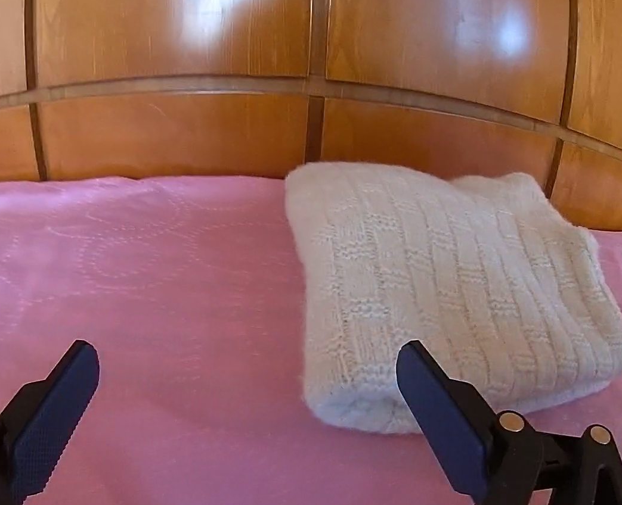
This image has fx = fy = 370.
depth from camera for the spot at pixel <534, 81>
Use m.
approximately 0.42 m
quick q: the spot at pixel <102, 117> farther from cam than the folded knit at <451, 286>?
yep
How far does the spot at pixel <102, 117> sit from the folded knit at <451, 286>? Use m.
approximately 0.44 m
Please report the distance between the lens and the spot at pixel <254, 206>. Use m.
approximately 0.35 m
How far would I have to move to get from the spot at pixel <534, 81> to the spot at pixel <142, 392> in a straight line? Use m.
approximately 0.58 m
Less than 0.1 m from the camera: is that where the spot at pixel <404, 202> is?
nope
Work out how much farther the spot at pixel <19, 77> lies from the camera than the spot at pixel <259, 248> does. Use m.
approximately 0.07 m
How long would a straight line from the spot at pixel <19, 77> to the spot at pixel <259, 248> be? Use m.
approximately 0.43 m
